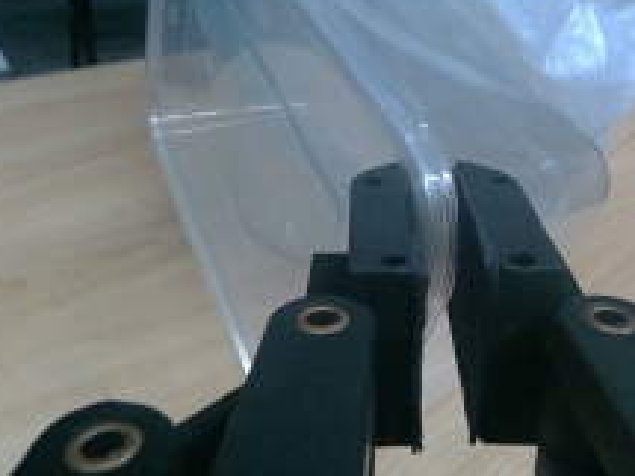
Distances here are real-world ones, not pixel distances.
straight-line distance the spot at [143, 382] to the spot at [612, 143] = 43.4cm
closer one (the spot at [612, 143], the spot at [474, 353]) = the spot at [474, 353]
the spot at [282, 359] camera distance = 6.7cm
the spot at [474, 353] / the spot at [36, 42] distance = 185.0cm
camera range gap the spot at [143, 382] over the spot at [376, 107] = 20.7cm
